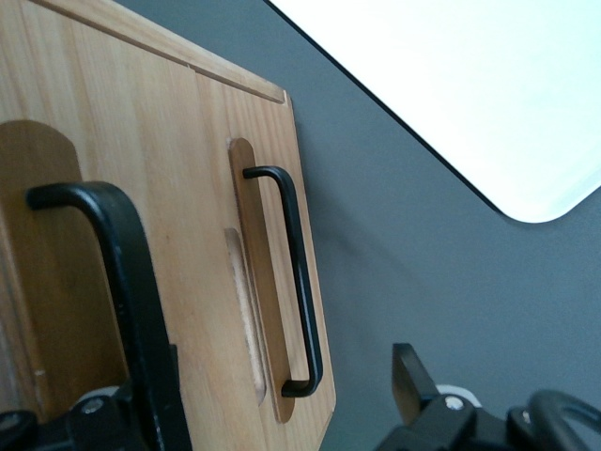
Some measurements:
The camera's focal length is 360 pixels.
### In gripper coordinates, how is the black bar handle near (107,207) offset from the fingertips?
Left 48 millimetres, up 65 millimetres, back 42 millimetres.

